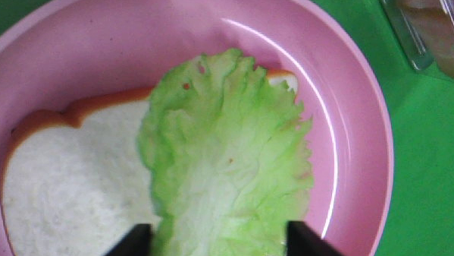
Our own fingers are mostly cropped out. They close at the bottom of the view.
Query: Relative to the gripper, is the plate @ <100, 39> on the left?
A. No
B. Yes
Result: B
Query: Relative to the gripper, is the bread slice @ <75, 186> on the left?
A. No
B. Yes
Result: B
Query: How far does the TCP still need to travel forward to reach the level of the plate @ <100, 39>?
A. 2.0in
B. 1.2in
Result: A
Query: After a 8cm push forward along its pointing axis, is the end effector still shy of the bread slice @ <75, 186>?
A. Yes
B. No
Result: B
